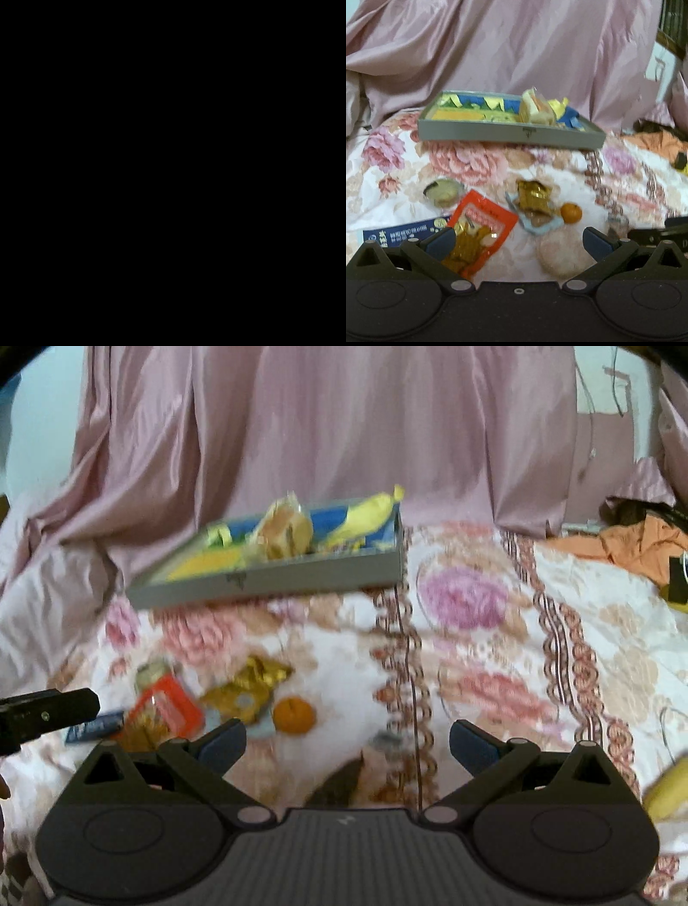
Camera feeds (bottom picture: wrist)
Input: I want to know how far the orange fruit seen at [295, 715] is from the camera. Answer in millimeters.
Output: Its depth is about 263 mm.
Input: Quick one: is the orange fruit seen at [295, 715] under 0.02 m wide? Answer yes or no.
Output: No
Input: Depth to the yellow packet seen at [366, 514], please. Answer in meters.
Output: Its depth is about 0.472 m.
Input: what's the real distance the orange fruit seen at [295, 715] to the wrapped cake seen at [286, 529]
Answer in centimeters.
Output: Looks like 19.0 cm.
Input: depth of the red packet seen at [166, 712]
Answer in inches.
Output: Depth: 11.3 in.
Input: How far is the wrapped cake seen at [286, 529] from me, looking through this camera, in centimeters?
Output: The camera is 31.6 cm from the wrapped cake seen at [286, 529].
